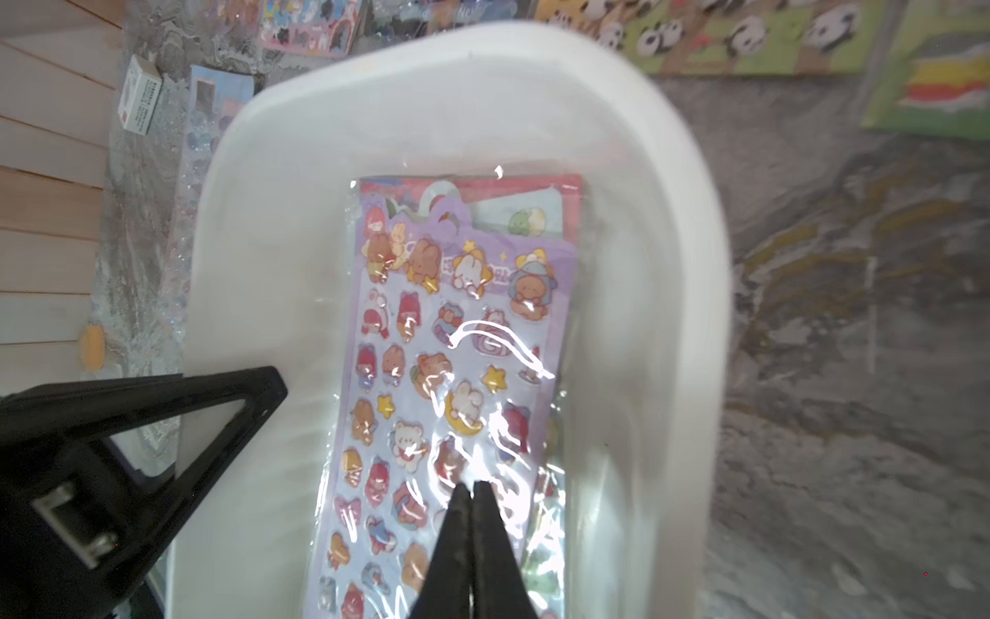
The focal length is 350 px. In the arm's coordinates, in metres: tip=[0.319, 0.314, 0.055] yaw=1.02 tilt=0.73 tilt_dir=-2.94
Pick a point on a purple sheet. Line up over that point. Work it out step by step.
Purple sheet: at (428, 348)
Spot straight below the gripper: (521, 466)
Offset right in the image ≈ -0.036 m
Offset up in the image ≈ 0.036 m
Image right, in the arm's axes = (cos(yaw), sin(yaw)) = (cos(1.02), sin(1.02)) = (0.523, 0.852)
Image up, in the arm's axes = (-sin(yaw), cos(yaw)) = (-0.852, 0.523)
Move = offset right × image right + offset up × image up = -0.036 × (0.523, 0.852) + 0.036 × (-0.852, 0.523) = (-0.050, -0.012) m
Target = tip + move = (0.319, 0.314) + (-0.050, -0.012) = (0.269, 0.302) m
Length of the move = √((-0.050)² + (-0.012)²) = 0.051 m
Lined up to begin with (within 0.02 m)? 0.051 ≥ 0.02, so no
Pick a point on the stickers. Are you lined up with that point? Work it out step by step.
Stickers: at (535, 213)
Spot straight below the gripper: (521, 466)
Offset right in the image ≈ 0.007 m
Offset up in the image ≈ 0.080 m
Image right, in the arm's axes = (cos(yaw), sin(yaw)) = (cos(1.02), sin(1.02)) = (0.523, 0.852)
Image up, in the arm's axes = (-sin(yaw), cos(yaw)) = (-0.852, 0.523)
Move = offset right × image right + offset up × image up = 0.007 × (0.523, 0.852) + 0.080 × (-0.852, 0.523) = (-0.064, 0.048) m
Target = tip + move = (0.319, 0.314) + (-0.064, 0.048) = (0.255, 0.362) m
Length of the move = √((-0.064)² + 0.048²) = 0.080 m
Lined up (within 0.02 m)? 0.080 ≥ 0.02, so no
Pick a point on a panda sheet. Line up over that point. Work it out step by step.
Panda sheet: at (750, 33)
Spot straight below the gripper: (521, 466)
Offset right in the image ≈ 0.067 m
Offset up in the image ≈ 0.123 m
Image right, in the arm's axes = (cos(yaw), sin(yaw)) = (cos(1.02), sin(1.02)) = (0.523, 0.852)
Image up, in the arm's axes = (-sin(yaw), cos(yaw)) = (-0.852, 0.523)
Move = offset right × image right + offset up × image up = 0.067 × (0.523, 0.852) + 0.123 × (-0.852, 0.523) = (-0.070, 0.121) m
Target = tip + move = (0.319, 0.314) + (-0.070, 0.121) = (0.249, 0.435) m
Length of the move = √((-0.070)² + 0.121²) = 0.140 m
Lined up to begin with (within 0.02 m)? 0.140 ≥ 0.02, so no
